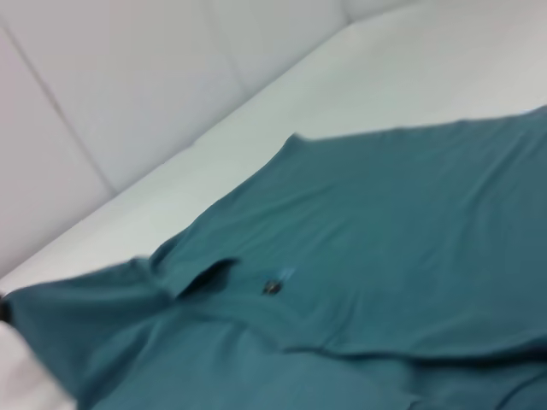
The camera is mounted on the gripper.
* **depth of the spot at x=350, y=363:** 34cm
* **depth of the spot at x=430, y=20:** 104cm
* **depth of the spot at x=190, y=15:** 107cm
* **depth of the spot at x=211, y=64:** 112cm
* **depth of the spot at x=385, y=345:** 34cm
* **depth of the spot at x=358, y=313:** 38cm
